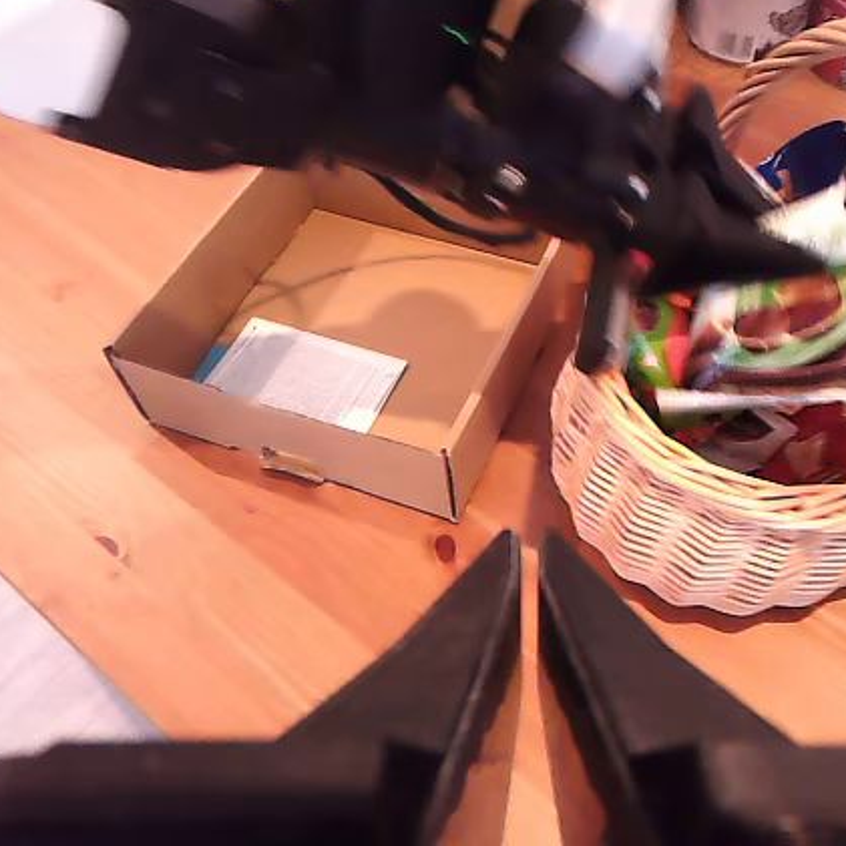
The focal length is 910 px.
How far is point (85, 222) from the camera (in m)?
0.634
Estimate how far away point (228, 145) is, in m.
0.297
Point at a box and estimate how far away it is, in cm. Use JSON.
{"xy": [199, 284], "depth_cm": 53.6}
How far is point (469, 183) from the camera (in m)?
0.327
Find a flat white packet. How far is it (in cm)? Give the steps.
Location: (302, 374)
Edge pixels: (225, 351), (386, 397)
Size in the image = √((386 - 225)² + (397 - 351)²) = 167 px
Real size ≈ 10.7 cm
Depth = focal length × real size / size in the image = 910 × 10.7 / 167 = 58.3 cm
